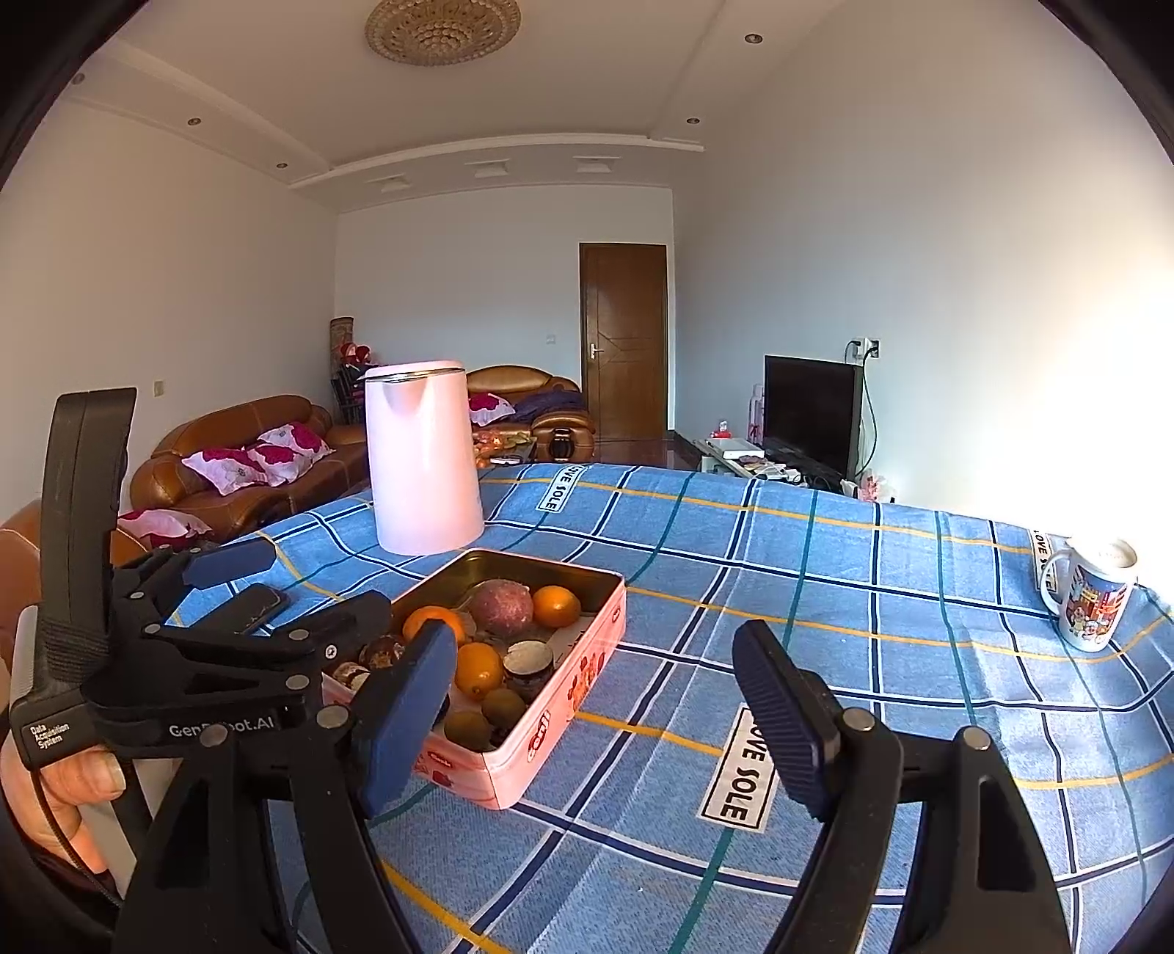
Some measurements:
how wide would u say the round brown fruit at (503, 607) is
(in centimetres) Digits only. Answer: 4.8
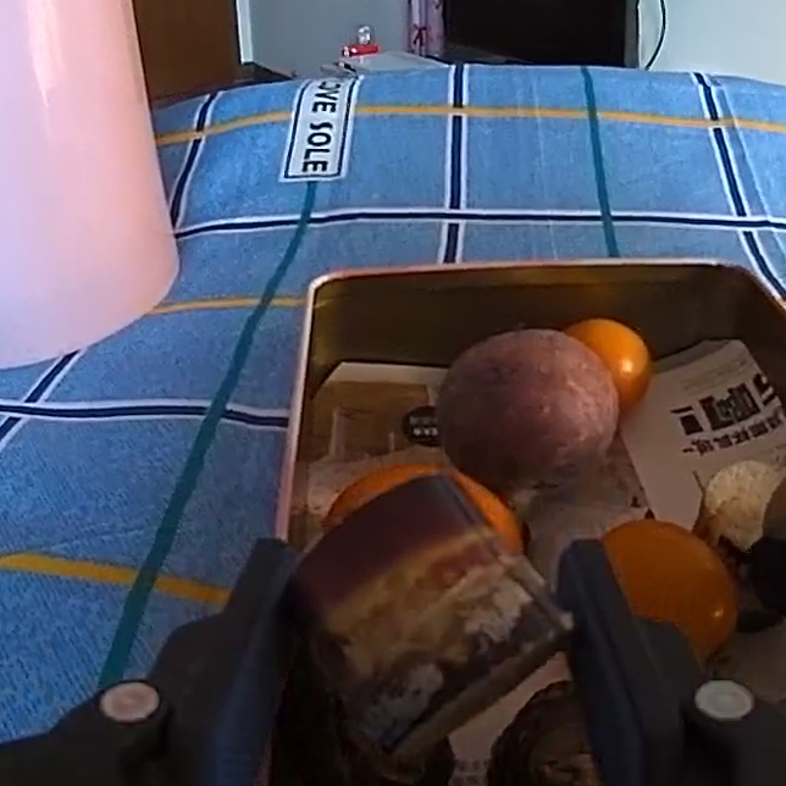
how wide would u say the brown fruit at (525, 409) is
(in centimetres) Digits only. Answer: 4.8
